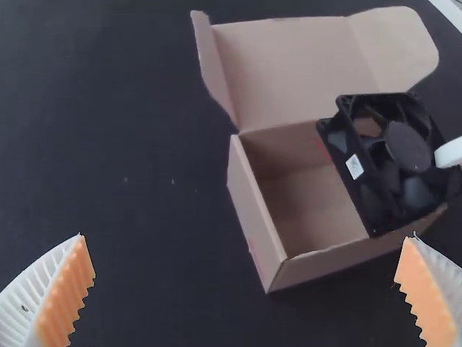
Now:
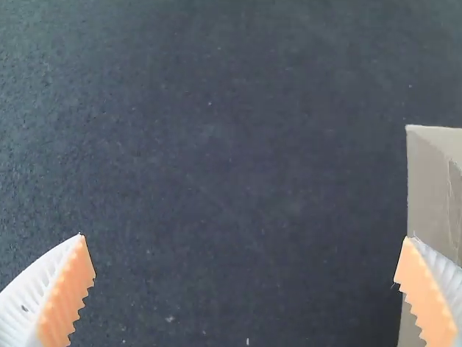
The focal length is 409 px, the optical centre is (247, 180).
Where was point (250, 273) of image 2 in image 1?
[164, 147]
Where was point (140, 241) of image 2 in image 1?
[100, 147]
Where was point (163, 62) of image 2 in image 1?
[98, 68]
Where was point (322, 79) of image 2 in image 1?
[189, 53]
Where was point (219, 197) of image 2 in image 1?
[140, 117]
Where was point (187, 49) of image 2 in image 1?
[110, 59]
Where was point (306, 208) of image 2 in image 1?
[190, 112]
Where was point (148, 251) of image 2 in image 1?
[105, 151]
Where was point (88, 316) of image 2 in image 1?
[75, 192]
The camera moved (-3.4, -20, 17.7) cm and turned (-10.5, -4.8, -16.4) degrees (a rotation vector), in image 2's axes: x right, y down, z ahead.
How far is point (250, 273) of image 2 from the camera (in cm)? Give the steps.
Match in image 1: (164, 147)
Lens distortion: small
Without the rotation = (164, 147) rotated by (10.5, 4.8, 16.4) degrees = (220, 53)
Disparity in y = 53 − 273 = -220 px
Pixels from centre = 53 − 180 = -127 px
Depth = (focal length × move down − pixels from centre × move ahead) ÷ disparity = (409 × (-20) − (-127) × 17.7) ÷ (-220) = (-8180 − (-2247.9)) ÷ (-220) = -5932.1 ÷ (-220) = 27.0 cm
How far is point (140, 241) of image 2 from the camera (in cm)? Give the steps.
Match in image 1: (100, 147)
Lens distortion: too large to triangulate
Estimated depth ≈ 26.0 cm
